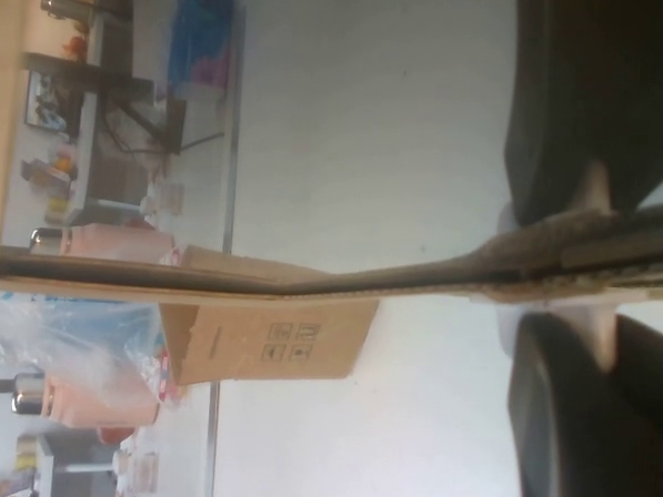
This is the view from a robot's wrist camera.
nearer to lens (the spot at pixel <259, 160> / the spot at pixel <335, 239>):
the spot at pixel <335, 239>
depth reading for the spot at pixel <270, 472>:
63.9 cm
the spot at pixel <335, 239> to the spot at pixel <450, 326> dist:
18.7 cm
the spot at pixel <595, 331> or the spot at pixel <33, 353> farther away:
the spot at pixel <33, 353>
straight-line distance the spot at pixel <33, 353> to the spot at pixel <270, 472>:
46.6 cm
